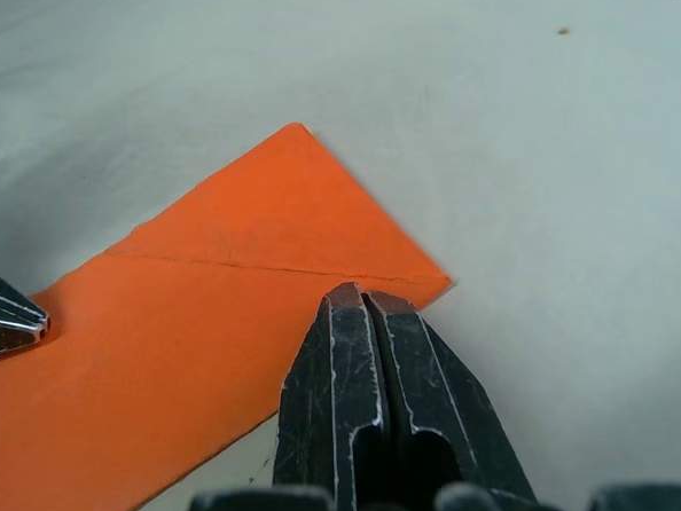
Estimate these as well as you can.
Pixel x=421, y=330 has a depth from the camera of 3 inches.
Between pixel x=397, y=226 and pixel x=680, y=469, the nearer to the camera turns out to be pixel x=680, y=469.
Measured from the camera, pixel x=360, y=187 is 5 inches away.
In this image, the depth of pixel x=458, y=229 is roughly 5 inches.
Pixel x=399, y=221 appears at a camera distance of 5 inches.
